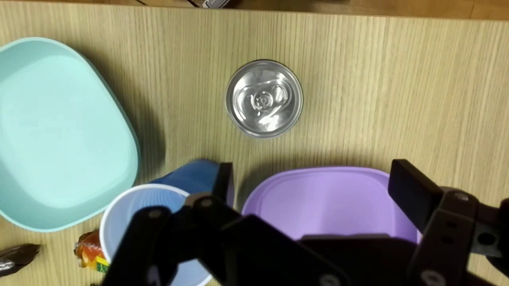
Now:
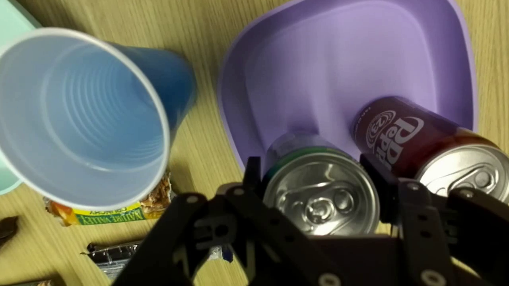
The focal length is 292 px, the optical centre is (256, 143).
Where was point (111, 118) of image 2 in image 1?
hidden
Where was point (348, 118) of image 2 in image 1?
hidden
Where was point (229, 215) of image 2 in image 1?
on the gripper
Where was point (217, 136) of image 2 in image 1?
hidden
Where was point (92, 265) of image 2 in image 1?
out of view
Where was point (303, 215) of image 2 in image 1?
out of view
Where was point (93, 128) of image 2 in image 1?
hidden
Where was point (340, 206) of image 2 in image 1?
out of view
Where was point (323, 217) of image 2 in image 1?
out of view
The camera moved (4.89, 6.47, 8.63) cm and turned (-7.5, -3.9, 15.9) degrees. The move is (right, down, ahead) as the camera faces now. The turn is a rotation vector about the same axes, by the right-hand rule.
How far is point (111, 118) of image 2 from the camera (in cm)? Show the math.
In image 1: hidden, so can't triangulate
Depth by eye ≈ 20.7 cm
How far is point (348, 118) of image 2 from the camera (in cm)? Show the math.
In image 1: hidden, so can't triangulate
Depth by eye ≈ 25.3 cm
